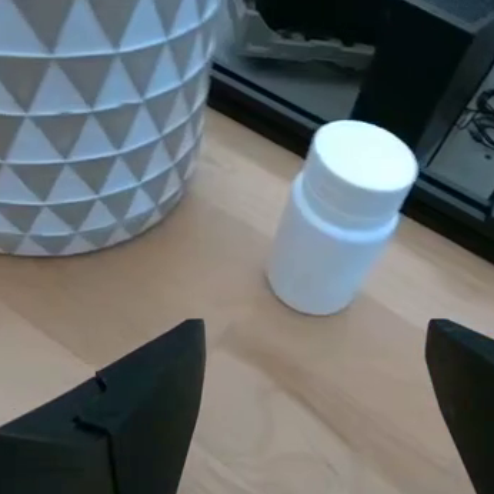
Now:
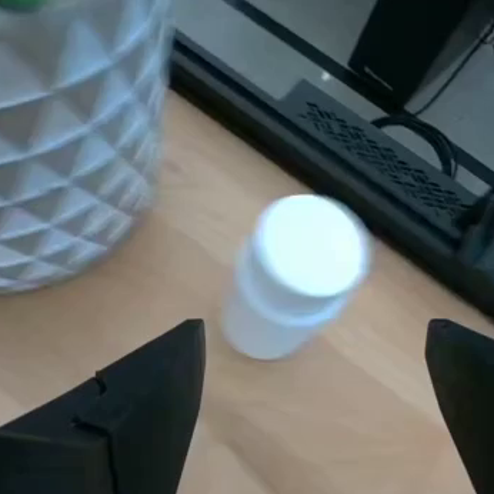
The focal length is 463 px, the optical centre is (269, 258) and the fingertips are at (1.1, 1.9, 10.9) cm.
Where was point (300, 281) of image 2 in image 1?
[361, 179]
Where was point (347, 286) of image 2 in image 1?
[406, 186]
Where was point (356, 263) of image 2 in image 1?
[411, 170]
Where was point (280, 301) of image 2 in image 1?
[342, 208]
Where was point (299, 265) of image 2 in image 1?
[359, 166]
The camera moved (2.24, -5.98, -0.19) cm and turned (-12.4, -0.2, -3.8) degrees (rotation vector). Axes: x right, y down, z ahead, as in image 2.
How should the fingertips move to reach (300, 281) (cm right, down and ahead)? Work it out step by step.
Same point in image 1: (361, 179)
Lens distortion: small
Corrected for the turn = (361, 179) rotated by (12.4, 0.2, 3.8) degrees = (377, 77)
Shift in y = 77 − 281 = -204 px
Pixels from centre = 77 − 258 = -181 px
Depth = (focal length × move down − pixels from centre × move ahead) ÷ shift = (463 × (-5.98) − (-181) × (-0.19)) ÷ (-204) = (-2768.74 − 34.39) ÷ (-204) = -2803.13 ÷ (-204) = 13.7 cm
Right of the camera = (x − centre x) × depth ÷ focal length = (300 − 269) × 13.7 ÷ 463 = 0.9 cm
Down from the camera = (y − centre y) × depth ÷ focal length = (281 − 258) × 13.7 ÷ 463 = 0.7 cm
From the fingertips = (right, down, depth) − fingertips = (0.9, 0.7, 13.7) − (1.1, 1.9, 10.9) = (-0.2, -1.2, 2.8) cm
Between the fingers? no
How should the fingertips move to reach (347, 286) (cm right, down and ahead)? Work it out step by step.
Same point in image 1: (406, 186)
Lens distortion: small
Corrected for the turn = (406, 186) rotated by (12.4, 0.2, 3.8) degrees = (424, 88)
Shift in y = 88 − 286 = -198 px
Pixels from centre = 88 − 258 = -170 px
Depth = (focal length × move down − pixels from centre × move ahead) ÷ shift = (463 × (-5.98) − (-170) × (-0.19)) ÷ (-198) = (-2768.74 − 32.3) ÷ (-198) = -2801.04 ÷ (-198) = 14.1 cm
Right of the camera = (x − centre x) × depth ÷ focal length = (347 − 269) × 14.1 ÷ 463 = 2.4 cm
Down from the camera = (y − centre y) × depth ÷ focal length = (286 − 258) × 14.1 ÷ 463 = 0.9 cm
From the fingertips = (right, down, depth) − fingertips = (2.4, 0.9, 14.1) − (1.1, 1.9, 10.9) = (1.3, -1.0, 3.2) cm
Between the fingers? no
